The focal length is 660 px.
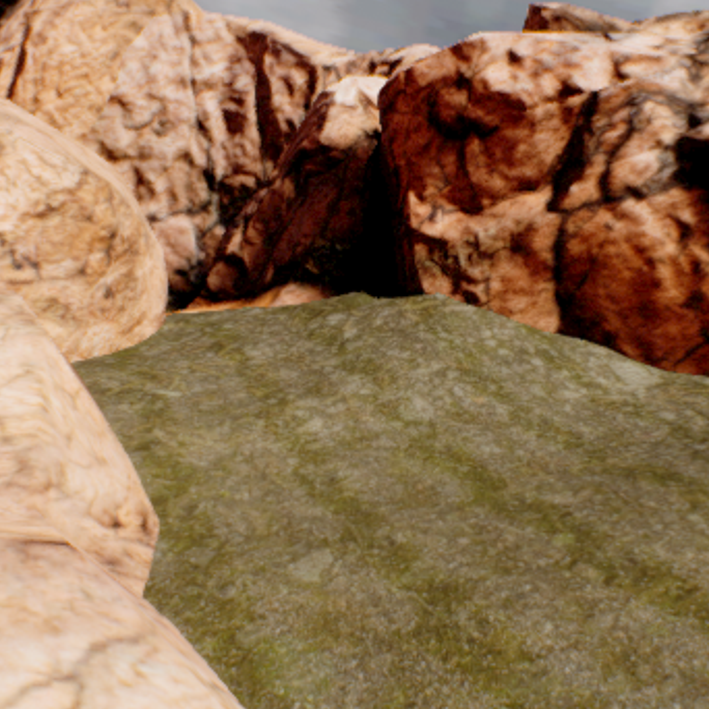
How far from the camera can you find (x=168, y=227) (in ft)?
171

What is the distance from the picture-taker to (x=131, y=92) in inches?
2207

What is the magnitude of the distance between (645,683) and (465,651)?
247 centimetres

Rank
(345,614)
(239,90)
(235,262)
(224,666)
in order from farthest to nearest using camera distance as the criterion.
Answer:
(239,90) > (235,262) > (345,614) > (224,666)

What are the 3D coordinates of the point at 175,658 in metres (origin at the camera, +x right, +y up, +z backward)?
(-1.98, -3.42, -7.82)

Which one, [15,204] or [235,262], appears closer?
[15,204]

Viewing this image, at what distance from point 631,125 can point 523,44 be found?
6.00 m

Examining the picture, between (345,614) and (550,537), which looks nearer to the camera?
(345,614)

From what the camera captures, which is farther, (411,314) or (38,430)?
(411,314)

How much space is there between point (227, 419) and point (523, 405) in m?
8.30

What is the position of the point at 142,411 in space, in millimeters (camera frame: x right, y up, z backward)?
(-5492, -1476, -18169)

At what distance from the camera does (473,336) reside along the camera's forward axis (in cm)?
2234

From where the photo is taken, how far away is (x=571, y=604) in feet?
33.8

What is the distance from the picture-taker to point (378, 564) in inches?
469

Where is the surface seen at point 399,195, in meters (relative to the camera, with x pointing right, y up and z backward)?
(2.06, 6.98, -28.85)

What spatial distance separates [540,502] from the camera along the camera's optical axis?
1364 cm

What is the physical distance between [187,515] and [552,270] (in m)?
15.0

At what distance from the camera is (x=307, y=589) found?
11.3 metres

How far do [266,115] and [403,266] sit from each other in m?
27.6

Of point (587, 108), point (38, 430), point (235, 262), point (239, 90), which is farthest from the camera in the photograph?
point (239, 90)

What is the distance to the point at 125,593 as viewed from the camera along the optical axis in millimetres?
8940

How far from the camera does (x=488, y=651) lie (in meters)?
9.51

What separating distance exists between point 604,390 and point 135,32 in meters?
53.7
